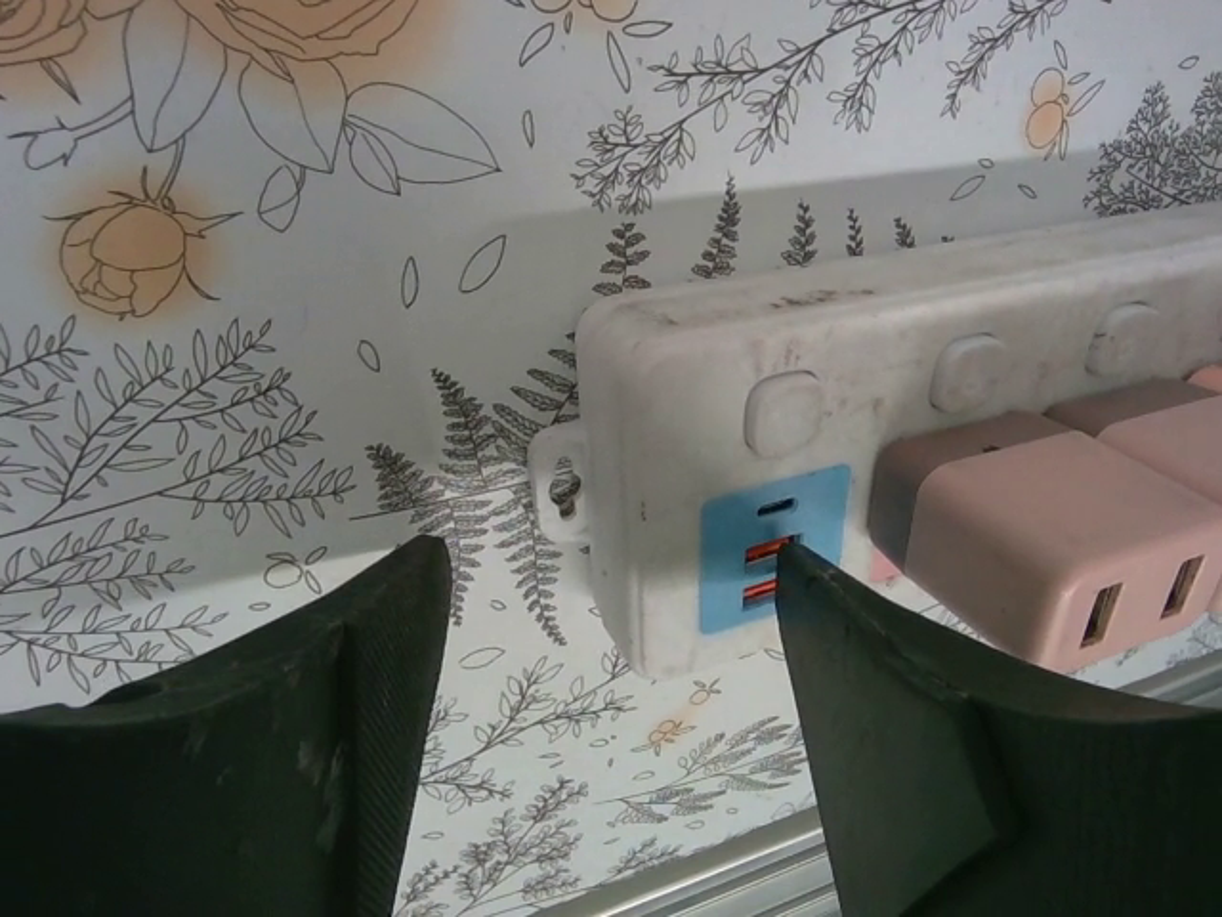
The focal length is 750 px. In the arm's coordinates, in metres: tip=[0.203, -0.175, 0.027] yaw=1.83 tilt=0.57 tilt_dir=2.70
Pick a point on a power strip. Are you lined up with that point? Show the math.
Power strip: at (821, 402)
Going straight down, the gripper lands at: (610, 554)
Error right in the picture ≈ 0.038 m
Error up in the picture ≈ 0.030 m
Picture right, in the arm's axes = (cos(yaw), sin(yaw)) = (cos(1.83), sin(1.83)) = (-0.256, 0.967)
Picture up, in the arm's axes = (-sin(yaw), cos(yaw)) = (-0.967, -0.256)
Move = error right * picture right + error up * picture up = 0.038 * (-0.256, 0.967) + 0.030 * (-0.967, -0.256) = (-0.039, 0.029) m
Goal = tip + move = (0.203, -0.175) + (-0.039, 0.029) = (0.164, -0.146) m
Length of the move = sqrt((-0.039)^2 + 0.029^2) = 0.049 m
Lined up (within 0.02 m)? 0.049 >= 0.02, so no
